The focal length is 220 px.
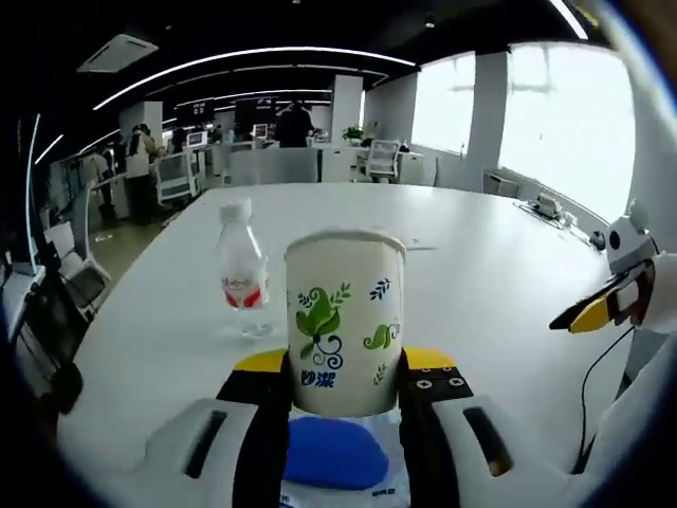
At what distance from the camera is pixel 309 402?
82 mm

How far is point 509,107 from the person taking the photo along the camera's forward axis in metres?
1.745

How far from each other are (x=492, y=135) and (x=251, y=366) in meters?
3.206

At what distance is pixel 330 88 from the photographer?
4.631m

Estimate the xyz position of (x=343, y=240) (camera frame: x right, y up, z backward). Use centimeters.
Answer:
(-0.1, 0.4, -9.2)

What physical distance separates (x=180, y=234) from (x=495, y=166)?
3.070 metres

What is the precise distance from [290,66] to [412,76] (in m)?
2.759

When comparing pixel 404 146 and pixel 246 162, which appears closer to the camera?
pixel 246 162

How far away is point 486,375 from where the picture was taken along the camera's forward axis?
0.217 m

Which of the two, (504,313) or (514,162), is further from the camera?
(514,162)

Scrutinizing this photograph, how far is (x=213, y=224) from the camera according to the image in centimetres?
54.3

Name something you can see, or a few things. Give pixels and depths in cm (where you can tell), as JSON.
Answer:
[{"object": "white paper cup", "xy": [345, 318], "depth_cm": 8.6}, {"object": "clear water bottle", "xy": [241, 270]}, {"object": "blue lid", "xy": [336, 454]}, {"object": "white table", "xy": [476, 265], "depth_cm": 45.1}]

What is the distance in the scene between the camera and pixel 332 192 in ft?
2.758

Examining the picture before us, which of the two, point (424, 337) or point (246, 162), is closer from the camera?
point (424, 337)

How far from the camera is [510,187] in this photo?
1839 mm

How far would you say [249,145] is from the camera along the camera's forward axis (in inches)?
78.98

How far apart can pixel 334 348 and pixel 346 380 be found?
0.015 metres

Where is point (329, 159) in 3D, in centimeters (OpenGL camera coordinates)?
(-21.3, 127.3, -290.7)
